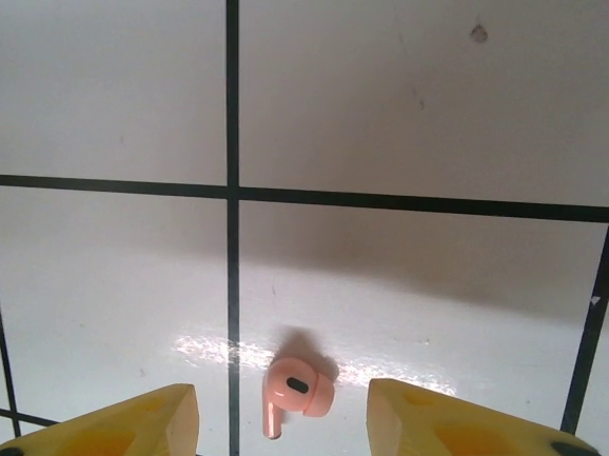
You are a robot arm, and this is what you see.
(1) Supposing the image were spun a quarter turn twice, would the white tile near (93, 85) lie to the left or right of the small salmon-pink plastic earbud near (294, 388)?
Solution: Right.
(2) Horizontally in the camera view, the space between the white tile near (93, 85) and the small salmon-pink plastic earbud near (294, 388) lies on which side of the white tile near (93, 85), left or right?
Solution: Right.
